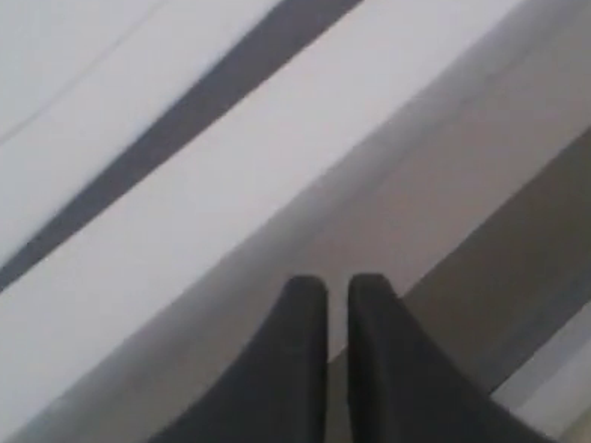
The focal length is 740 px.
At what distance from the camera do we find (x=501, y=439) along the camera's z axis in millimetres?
69

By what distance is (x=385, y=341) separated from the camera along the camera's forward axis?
3.60 inches

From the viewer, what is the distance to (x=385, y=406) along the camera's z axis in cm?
7.7

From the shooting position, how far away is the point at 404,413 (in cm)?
7.4

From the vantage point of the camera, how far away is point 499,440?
0.224 feet

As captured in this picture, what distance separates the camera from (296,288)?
111mm
